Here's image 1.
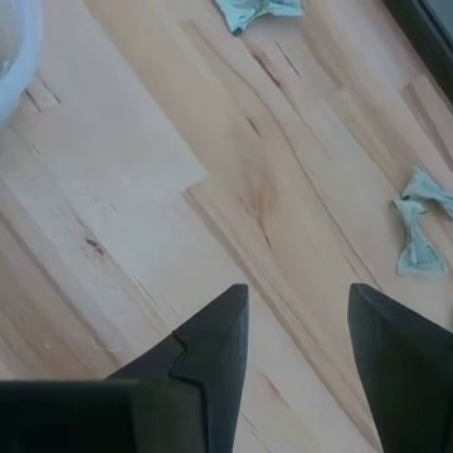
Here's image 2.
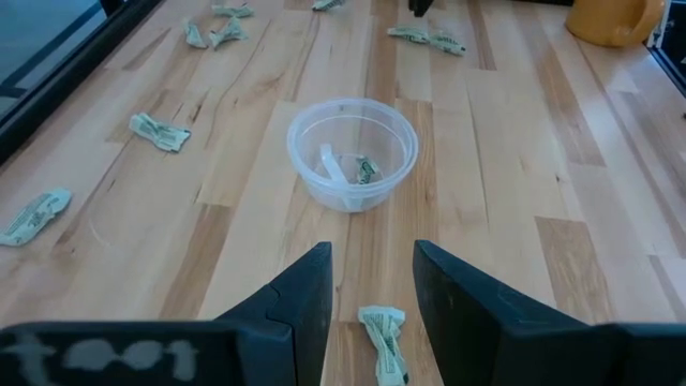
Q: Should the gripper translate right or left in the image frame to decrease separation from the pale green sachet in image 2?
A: left
